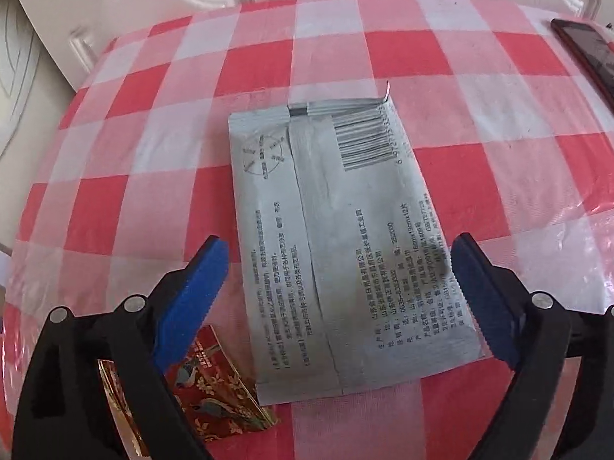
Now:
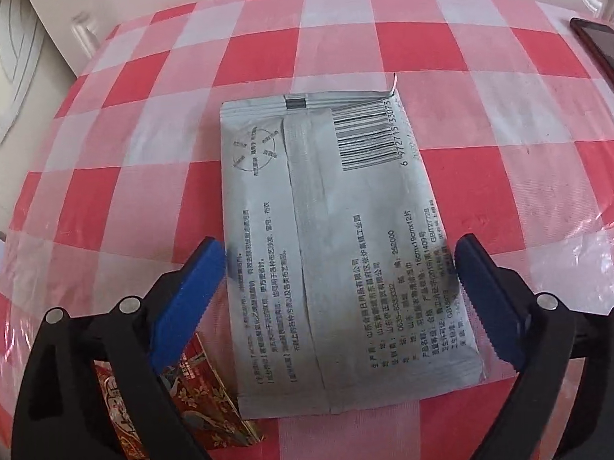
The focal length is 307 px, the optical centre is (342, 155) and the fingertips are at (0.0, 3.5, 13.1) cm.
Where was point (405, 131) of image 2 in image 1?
[399, 133]
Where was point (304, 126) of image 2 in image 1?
[307, 132]
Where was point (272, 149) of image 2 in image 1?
[280, 154]
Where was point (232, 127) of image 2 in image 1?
[240, 135]
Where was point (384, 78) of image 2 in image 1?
[374, 84]
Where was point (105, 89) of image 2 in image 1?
[108, 101]
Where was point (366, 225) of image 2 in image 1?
[367, 219]
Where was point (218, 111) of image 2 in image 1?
[226, 121]
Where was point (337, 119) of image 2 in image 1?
[337, 125]
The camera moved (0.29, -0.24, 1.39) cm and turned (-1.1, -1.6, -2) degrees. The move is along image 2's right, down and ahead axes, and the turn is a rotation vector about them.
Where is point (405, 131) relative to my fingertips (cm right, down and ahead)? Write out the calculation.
Same point in image 1: (399, 133)
Lens distortion: small
With the camera's turn undone = (399, 133) rotated by (1.1, 1.6, 2) degrees = (409, 129)
Disparity in x = 409 - 405 = 4 px, too small to triangulate
Depth ≈ 13.7 cm
Right of the camera = (x - centre x) * depth / focal length = (405 - 342) * 13.7 / 307 = 2.8 cm
Down from the camera = (y - centre y) * depth / focal length = (131 - 155) * 13.7 / 307 = -1.1 cm
Offset = (right, down, depth) - fingertips = (2.8, -1.1, 13.7) - (0.0, 3.5, 13.1) = (2.8, -4.6, 0.6) cm
Between the fingers? no
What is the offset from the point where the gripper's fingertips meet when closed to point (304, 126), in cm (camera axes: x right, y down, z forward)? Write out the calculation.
Same point in image 1: (307, 132)
Lens distortion: too large to triangulate
Depth ≈ 14.1 cm
Right of the camera = (x - centre x) * depth / focal length = (304 - 342) * 14.1 / 307 = -1.7 cm
Down from the camera = (y - centre y) * depth / focal length = (126 - 155) * 14.1 / 307 = -1.3 cm
Offset = (right, down, depth) - fingertips = (-1.7, -1.3, 14.1) - (0.0, 3.5, 13.1) = (-1.7, -4.8, 1.0) cm
Between the fingers? no
